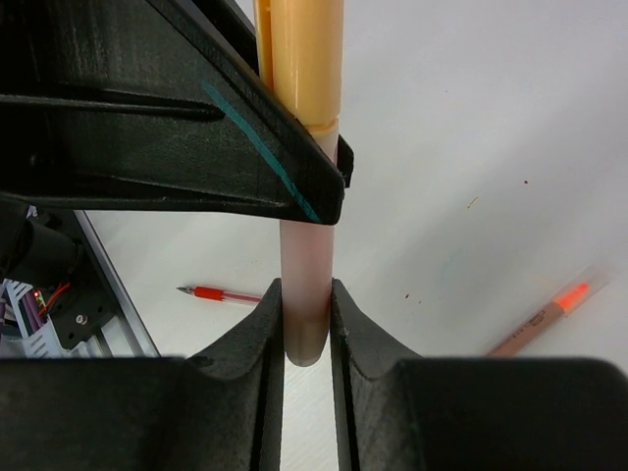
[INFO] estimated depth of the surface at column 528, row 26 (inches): 14.5
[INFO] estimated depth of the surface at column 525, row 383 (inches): 1.3
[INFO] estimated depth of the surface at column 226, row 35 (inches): 4.1
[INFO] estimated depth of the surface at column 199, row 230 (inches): 15.8
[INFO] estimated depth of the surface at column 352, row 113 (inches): 15.5
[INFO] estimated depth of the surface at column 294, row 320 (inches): 4.8
